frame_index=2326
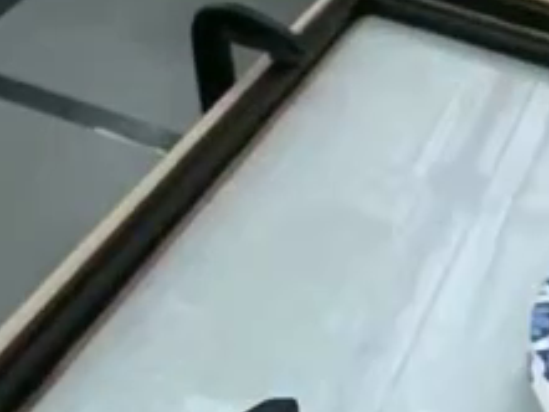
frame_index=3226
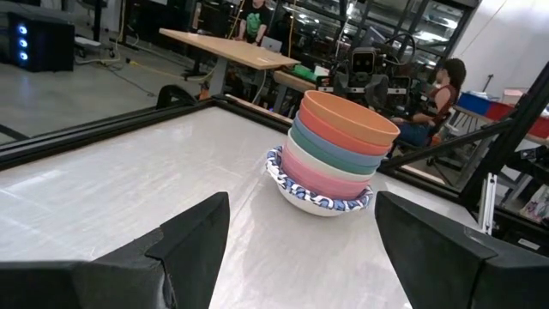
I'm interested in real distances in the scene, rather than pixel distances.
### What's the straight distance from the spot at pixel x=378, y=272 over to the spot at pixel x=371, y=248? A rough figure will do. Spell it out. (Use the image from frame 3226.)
Forty-nine millimetres.

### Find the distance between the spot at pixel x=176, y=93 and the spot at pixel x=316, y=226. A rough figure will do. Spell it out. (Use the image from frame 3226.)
Five hundred three millimetres.

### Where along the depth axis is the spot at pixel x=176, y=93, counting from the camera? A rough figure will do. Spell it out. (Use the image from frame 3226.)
Seven hundred ten millimetres.

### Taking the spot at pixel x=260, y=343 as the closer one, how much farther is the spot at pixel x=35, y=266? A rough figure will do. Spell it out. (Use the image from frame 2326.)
One thousand two hundred seventeen millimetres.

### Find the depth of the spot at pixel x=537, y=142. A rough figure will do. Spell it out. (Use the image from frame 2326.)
Six hundred thirty millimetres.

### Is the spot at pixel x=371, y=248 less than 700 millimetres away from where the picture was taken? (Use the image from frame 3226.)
Yep.

